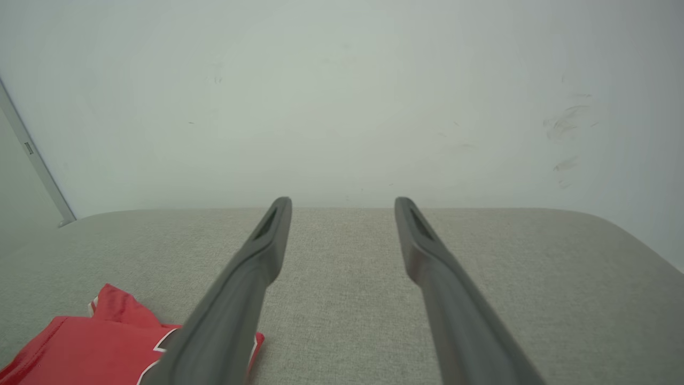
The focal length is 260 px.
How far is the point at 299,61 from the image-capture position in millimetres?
547

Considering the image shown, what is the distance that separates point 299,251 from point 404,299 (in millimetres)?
161

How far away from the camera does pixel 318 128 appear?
1.967 ft

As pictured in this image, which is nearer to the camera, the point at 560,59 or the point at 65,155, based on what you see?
the point at 560,59

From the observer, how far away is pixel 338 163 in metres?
0.625

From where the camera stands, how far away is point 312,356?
0.761 ft

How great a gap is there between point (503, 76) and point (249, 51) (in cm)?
51.9

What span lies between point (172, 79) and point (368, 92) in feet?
1.525

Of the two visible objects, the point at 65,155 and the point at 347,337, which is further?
the point at 65,155

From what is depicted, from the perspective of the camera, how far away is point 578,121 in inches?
19.87

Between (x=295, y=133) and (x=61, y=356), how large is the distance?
50.8 cm

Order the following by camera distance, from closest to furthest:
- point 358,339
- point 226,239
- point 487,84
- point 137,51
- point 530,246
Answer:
point 358,339 < point 530,246 < point 226,239 < point 487,84 < point 137,51

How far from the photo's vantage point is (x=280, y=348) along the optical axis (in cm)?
24.1

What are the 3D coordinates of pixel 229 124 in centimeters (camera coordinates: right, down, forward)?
(-26.9, -15.6, 63.2)

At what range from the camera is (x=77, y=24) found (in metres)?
0.590

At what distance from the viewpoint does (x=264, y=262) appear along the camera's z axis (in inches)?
3.19

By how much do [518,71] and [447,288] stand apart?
22.78 inches

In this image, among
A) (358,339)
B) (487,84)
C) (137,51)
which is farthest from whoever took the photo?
(137,51)

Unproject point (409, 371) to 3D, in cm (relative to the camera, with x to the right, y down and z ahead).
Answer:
(5.8, 15.2, 21.3)

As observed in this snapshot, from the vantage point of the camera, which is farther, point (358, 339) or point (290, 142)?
point (290, 142)

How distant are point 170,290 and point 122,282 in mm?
84

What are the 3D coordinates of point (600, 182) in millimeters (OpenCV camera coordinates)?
(565, -14, 544)

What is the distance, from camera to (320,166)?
0.637m
